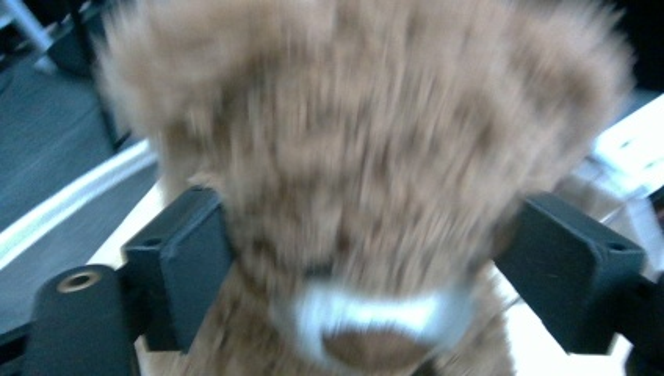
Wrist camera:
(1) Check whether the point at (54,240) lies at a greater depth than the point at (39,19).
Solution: No
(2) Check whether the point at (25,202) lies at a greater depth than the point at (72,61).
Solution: Yes
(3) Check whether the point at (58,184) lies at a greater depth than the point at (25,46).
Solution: No
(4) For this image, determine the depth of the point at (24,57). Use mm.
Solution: 1553
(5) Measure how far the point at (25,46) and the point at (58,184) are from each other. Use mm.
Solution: 935
